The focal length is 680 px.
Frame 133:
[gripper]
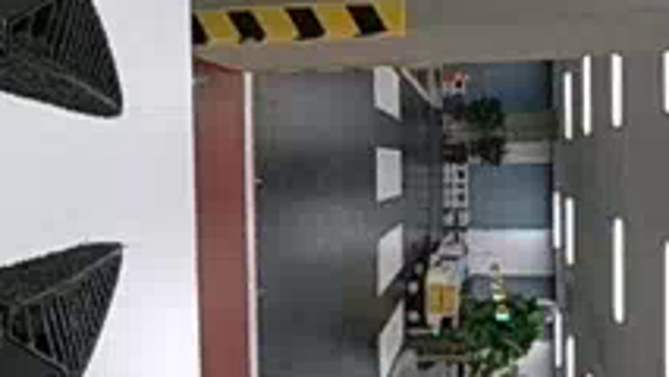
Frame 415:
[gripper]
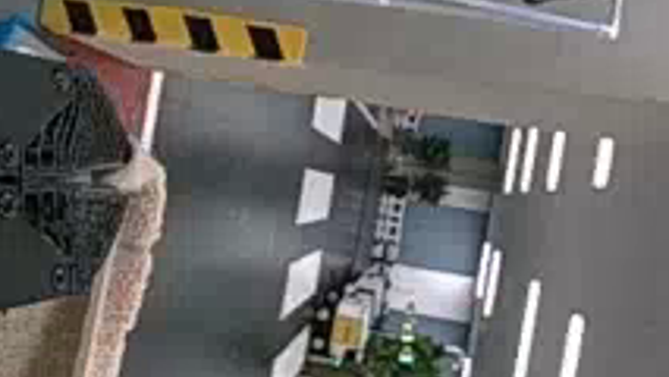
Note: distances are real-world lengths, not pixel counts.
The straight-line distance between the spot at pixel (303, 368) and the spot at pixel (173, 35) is 6.9 m.
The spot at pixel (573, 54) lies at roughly 1.8 m from the camera.
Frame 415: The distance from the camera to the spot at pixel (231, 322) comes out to 4.8 m.
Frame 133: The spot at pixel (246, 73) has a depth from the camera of 3.1 m.
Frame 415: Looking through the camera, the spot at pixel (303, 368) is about 8.4 m away.
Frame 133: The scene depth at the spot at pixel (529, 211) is 13.2 m.
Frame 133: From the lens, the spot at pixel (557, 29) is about 2.1 m away.
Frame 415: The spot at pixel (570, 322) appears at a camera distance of 6.3 m.
